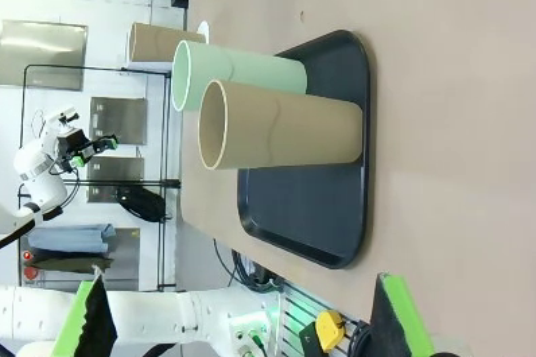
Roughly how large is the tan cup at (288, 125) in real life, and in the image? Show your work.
Physical size ≈ 16.6 cm
Edges: (199, 125), (362, 125)
Size in the image = 362 − 199 = 163 px
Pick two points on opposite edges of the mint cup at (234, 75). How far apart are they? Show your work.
Physical size ≈ 16.9 cm
Edges: (173, 75), (306, 75)
Size in the image = 306 − 173 = 133 px
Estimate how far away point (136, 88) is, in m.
4.283
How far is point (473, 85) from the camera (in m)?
0.357
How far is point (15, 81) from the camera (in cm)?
393.4
